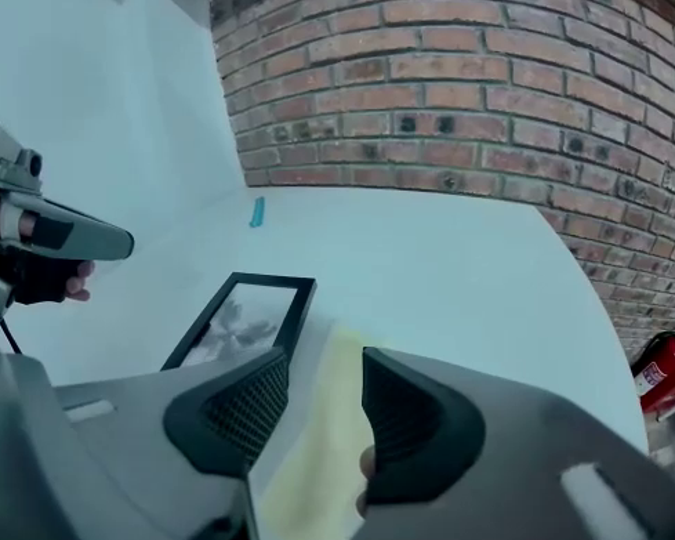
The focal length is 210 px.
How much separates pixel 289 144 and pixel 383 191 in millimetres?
278

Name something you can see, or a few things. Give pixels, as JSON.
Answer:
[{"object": "cloth", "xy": [315, 456]}]

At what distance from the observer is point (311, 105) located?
394 mm

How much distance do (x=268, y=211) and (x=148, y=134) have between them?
0.37 meters

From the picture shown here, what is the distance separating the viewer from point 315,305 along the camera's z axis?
0.704ft

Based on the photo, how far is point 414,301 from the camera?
207mm

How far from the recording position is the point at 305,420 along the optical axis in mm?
132

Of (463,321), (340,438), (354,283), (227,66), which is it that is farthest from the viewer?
(227,66)

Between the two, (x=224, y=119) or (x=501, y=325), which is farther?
(x=224, y=119)

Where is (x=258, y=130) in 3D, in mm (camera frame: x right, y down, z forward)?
(-218, -386, 475)

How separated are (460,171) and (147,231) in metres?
0.74

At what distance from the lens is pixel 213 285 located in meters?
0.25

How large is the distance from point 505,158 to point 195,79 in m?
0.78

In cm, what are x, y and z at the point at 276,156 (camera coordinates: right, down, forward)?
(-16.9, -31.5, 51.1)

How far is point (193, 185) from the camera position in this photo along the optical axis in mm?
464

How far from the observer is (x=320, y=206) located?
0.42 m

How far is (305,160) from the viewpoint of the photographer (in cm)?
49.1

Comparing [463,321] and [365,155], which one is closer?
[463,321]
